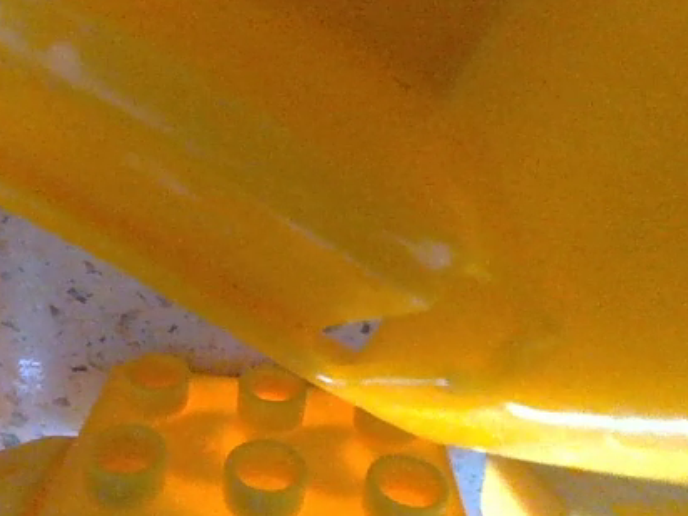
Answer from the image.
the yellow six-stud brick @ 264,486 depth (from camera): 3.0in.
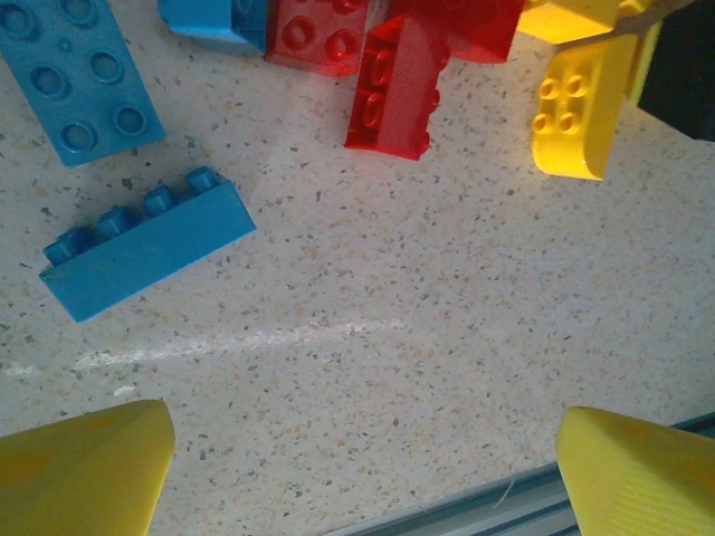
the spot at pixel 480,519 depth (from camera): 11.5in.
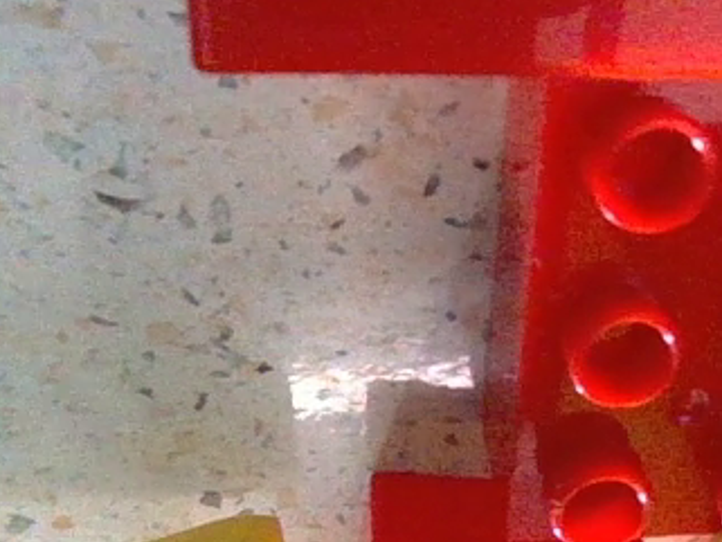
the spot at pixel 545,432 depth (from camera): 3.1in.
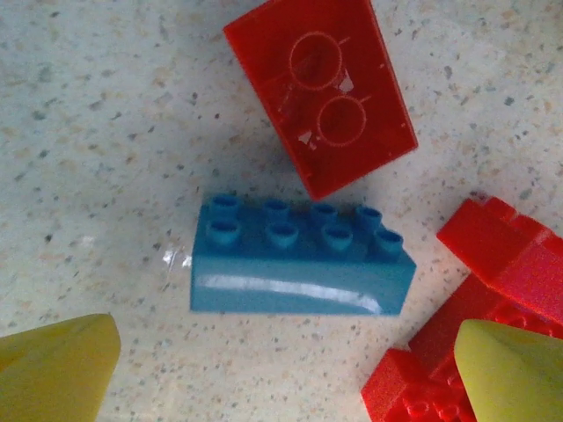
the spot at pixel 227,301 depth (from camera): 3.7in.
